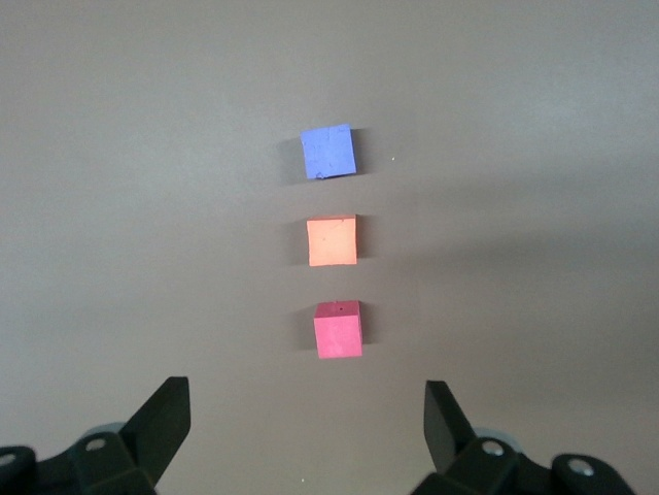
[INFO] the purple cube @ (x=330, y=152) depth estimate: 489 mm.
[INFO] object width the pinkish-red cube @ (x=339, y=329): 65 mm.
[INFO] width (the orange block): 62 mm.
